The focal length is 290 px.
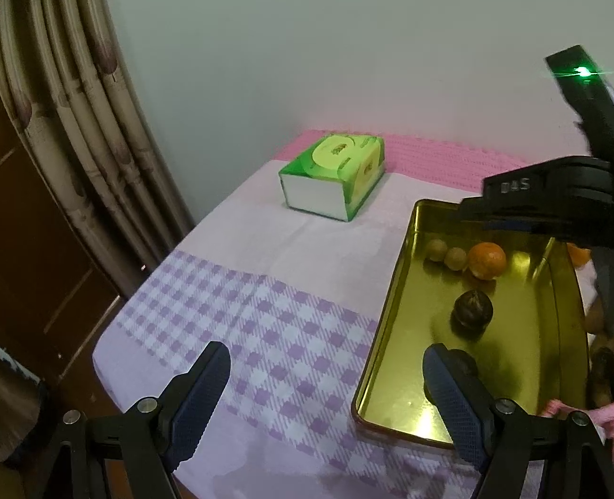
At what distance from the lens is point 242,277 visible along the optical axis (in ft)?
1.071

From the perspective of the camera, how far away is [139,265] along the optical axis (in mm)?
1047

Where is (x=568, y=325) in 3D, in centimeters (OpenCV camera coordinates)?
(23.8, 6.5, 18.0)

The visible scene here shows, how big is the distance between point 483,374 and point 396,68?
48.8cm

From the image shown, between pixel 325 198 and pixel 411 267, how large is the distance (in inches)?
5.37

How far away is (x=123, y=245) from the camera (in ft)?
3.167

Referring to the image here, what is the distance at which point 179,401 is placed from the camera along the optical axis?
0.071 m

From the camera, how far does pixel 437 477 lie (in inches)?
5.82

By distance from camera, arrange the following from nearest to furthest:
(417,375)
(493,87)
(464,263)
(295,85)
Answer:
(417,375) → (464,263) → (493,87) → (295,85)

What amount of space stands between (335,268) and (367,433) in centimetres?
17.2

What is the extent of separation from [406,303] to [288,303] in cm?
11.4

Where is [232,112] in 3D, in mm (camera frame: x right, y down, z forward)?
(-195, -356, 682)

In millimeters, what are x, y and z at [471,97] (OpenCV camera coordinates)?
(276, -268, 397)

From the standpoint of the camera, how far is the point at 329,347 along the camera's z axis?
245 mm

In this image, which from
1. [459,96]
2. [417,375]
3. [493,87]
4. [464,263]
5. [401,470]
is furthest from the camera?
[459,96]

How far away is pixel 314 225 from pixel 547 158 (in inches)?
17.32

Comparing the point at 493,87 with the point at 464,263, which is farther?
the point at 493,87

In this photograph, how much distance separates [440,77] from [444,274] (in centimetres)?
35.7

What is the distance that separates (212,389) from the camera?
90 millimetres

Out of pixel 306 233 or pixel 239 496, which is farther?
pixel 306 233

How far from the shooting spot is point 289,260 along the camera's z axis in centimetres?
32.8

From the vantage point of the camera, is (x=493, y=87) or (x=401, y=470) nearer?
(x=401, y=470)

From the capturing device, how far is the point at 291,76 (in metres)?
0.539
